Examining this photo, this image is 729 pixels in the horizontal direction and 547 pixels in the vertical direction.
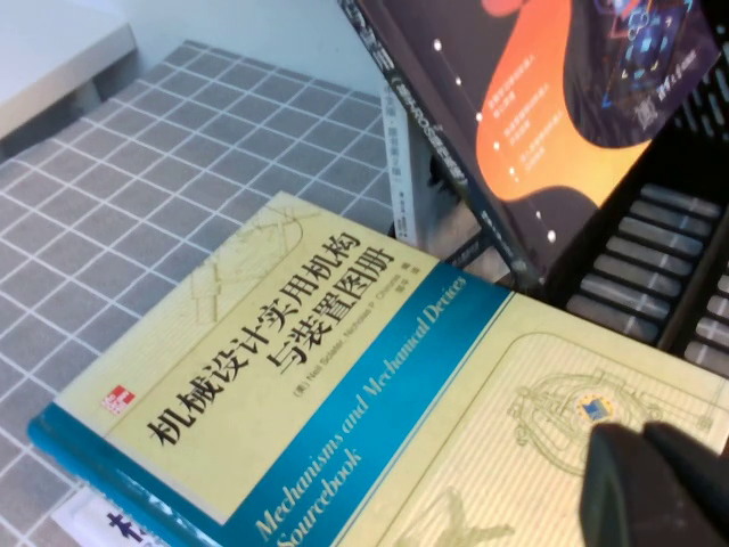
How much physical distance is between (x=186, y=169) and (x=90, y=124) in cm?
11.6

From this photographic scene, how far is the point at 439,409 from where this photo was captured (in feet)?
1.001

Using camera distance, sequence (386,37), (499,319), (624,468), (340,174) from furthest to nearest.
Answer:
(340,174) > (499,319) > (386,37) > (624,468)

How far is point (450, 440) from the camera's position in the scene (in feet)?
0.967

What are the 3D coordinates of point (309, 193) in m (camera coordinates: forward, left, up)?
(0.544, 0.036, 0.070)

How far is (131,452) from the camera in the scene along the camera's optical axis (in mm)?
306

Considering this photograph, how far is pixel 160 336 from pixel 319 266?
0.294 ft

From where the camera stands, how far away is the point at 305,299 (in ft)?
1.159

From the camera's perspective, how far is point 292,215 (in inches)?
15.50

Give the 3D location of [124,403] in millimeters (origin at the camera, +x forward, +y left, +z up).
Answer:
(323, 108, -57)

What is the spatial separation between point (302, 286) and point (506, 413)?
123mm

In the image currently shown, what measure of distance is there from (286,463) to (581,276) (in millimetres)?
283

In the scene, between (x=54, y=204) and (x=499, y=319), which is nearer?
(x=499, y=319)

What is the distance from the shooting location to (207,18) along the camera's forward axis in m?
0.711

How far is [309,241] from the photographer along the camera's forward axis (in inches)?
14.94

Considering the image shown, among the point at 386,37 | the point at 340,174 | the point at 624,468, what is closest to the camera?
the point at 624,468

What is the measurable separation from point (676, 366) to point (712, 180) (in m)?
0.266

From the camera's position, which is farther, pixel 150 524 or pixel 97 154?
pixel 97 154

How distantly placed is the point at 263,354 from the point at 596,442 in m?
0.237

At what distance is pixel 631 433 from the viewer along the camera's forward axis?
108 mm

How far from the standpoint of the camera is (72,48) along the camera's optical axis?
695mm

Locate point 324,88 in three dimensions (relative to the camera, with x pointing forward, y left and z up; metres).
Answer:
(0.631, 0.028, 0.177)
